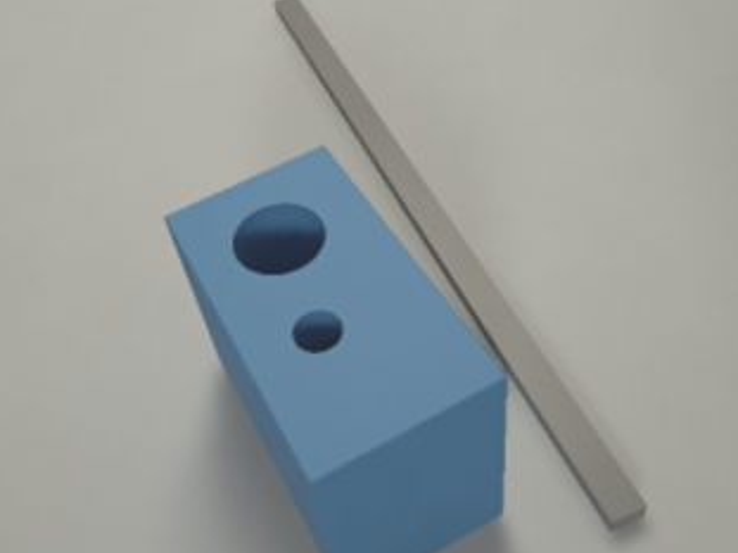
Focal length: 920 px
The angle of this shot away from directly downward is 38°.
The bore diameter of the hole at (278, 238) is 2.6cm.
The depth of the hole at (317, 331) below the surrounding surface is 1.3cm.
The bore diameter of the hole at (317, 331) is 1.3cm.
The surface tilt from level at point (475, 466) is 90°.
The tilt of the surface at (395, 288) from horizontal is 0°.
